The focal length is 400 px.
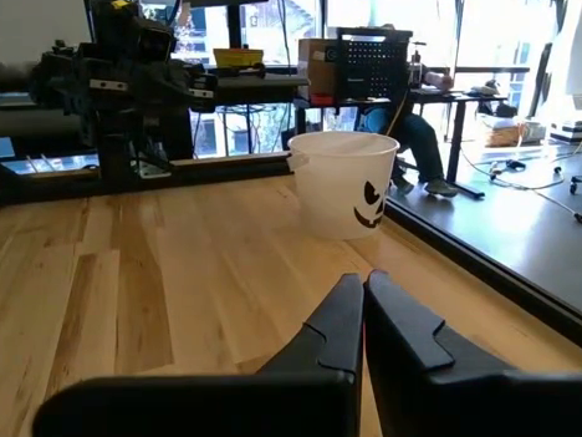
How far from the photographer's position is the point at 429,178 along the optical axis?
10.566ft

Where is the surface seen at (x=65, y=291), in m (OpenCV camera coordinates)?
(-0.228, 0.074, 0.430)

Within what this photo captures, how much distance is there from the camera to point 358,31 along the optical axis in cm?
233.1

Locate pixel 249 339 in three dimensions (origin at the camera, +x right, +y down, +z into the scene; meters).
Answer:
(-0.035, 0.104, 0.352)

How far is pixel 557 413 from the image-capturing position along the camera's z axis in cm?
3.3

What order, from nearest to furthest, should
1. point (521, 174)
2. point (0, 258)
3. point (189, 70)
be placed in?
point (0, 258) → point (189, 70) → point (521, 174)

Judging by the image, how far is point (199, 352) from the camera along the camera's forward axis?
33.8cm

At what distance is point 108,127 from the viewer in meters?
0.654

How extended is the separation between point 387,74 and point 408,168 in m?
1.135

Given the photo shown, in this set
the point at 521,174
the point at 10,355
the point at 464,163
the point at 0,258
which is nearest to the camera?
the point at 10,355

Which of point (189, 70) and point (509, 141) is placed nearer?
point (189, 70)

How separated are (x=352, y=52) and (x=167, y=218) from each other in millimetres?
2074

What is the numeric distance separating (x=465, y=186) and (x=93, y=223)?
3.299 m

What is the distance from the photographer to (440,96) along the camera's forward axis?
267.1 cm

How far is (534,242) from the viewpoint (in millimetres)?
2423

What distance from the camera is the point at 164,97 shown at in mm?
521

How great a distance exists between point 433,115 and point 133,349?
3.698 metres

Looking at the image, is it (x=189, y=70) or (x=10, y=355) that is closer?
(x=10, y=355)

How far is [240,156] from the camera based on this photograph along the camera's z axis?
86.7 centimetres

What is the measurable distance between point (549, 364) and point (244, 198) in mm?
493

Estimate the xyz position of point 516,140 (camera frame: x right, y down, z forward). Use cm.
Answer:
(255.3, -88.9, 433.5)

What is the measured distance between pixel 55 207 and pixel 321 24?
3.120 metres

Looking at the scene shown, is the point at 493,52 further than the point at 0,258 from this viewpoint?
Yes
